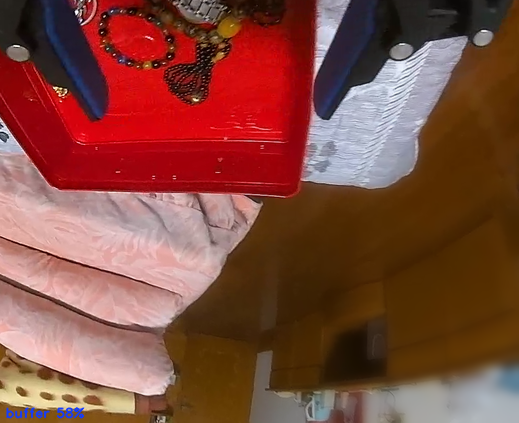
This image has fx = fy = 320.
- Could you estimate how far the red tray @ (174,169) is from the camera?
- 11 in
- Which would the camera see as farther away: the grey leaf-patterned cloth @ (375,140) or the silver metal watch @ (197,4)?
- The grey leaf-patterned cloth
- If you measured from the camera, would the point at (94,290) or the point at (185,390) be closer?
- The point at (94,290)
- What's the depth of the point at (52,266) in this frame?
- 28 in
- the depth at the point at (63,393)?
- 25 in
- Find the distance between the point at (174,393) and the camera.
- 120 in
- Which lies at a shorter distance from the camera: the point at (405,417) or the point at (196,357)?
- The point at (405,417)
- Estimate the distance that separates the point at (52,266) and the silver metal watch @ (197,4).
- 31 in
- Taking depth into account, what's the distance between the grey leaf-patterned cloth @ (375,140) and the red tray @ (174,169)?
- 8 in
